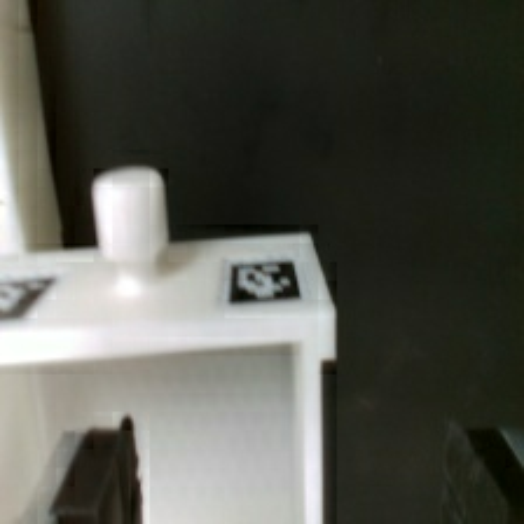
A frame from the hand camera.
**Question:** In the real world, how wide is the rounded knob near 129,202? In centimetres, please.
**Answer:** 1.8

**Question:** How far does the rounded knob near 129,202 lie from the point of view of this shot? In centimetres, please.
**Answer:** 9.8

